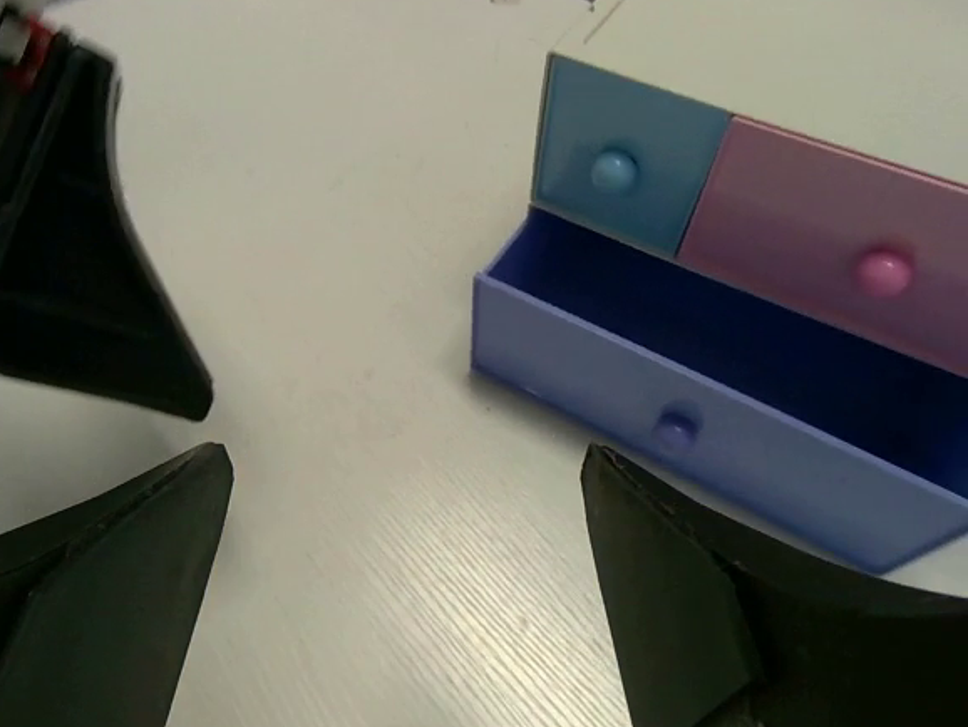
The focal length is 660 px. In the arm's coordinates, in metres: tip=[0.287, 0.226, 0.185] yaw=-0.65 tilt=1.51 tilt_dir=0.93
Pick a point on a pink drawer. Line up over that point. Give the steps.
Pink drawer: pixel (846, 238)
Where the gripper would land: (430, 650)
Offset right in the image ~ 0.162 m
Offset up in the image ~ 0.121 m
Image right, in the arm's axes = (cos(yaw), sin(yaw)) = (cos(-0.65), sin(-0.65)) = (0.796, -0.605)
Image up, in the arm's axes = (-sin(yaw), cos(yaw)) = (0.605, 0.796)
Move = offset right * image right + offset up * image up = 0.162 * (0.796, -0.605) + 0.121 * (0.605, 0.796) = (0.202, -0.002) m
New position = tip + move = (0.287, 0.226) + (0.202, -0.002) = (0.489, 0.224) m
Length of the move = sqrt(0.202**2 + (-0.002)**2) = 0.202 m
Lined up before the move (within 0.02 m)? 0.202 >= 0.02, so no
